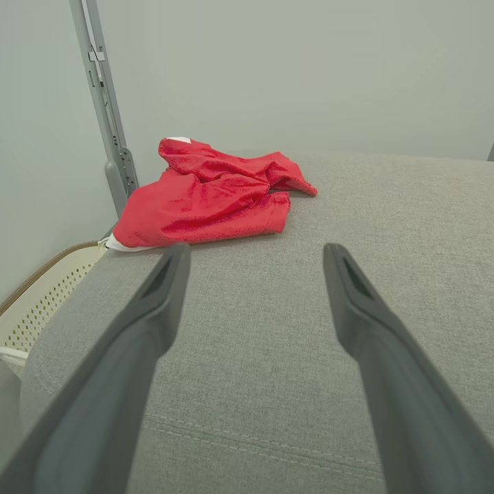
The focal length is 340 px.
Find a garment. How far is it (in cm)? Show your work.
Location: (209, 203)
Opposite edges: (131, 196), (303, 178)
Span in the image = √((303 − 131)² + (196 − 178)²) = 173 px
Actual span ≈ 20.2 cm
Depth = focal length × actual span / span in the image = 340 × 20.2 / 173 = 39.7 cm
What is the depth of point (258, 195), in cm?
38.5
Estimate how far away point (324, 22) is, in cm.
71.7
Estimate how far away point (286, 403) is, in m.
0.228
